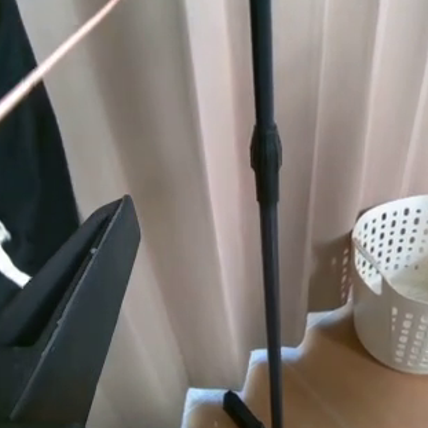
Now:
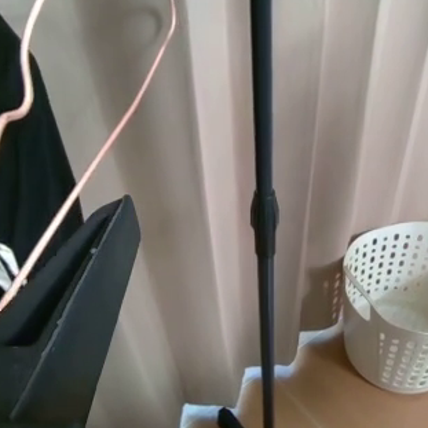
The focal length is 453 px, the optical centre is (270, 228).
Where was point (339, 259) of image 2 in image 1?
[347, 233]
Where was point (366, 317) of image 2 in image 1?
[378, 291]
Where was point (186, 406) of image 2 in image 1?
[190, 390]
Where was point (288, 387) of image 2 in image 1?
[296, 370]
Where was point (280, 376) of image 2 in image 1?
[287, 358]
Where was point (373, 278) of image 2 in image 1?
[383, 256]
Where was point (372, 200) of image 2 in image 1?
[380, 171]
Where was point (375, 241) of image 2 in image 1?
[384, 216]
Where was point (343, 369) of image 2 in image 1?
[354, 351]
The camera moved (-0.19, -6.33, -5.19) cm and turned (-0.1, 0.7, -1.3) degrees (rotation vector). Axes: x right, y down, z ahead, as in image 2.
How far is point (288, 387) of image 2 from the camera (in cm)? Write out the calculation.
In image 1: (296, 370)
Lens distortion: small
With the camera's turn undone = (296, 370) rotated by (0.1, -0.7, 1.3) degrees = (287, 370)
Parallax in y = 370 − 387 = -17 px
Pixels from centre = 370 − 228 = 142 px
Depth = (focal length × move down − pixels from centre × move ahead) / parallax = (453 × (-6.33) − 142 × (-5.19)) / (-17) = (-2867.49 − (-736.98)) / (-17) = -2130.51 / (-17) = 125.3 cm
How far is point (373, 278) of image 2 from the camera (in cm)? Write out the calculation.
In image 1: (383, 256)
Lens distortion: small
With the camera's turn undone = (383, 256) rotated by (0.1, -0.7, 1.3) degrees = (376, 258)
Parallax in y = 258 − 278 = -20 px
Pixels from centre = 258 − 228 = 30 px
Depth = (focal length × move down − pixels from centre × move ahead) / parallax = (453 × (-6.33) − 30 × (-5.19)) / (-20) = (-2867.49 − (-155.7)) / (-20) = -2711.79 / (-20) = 135.6 cm
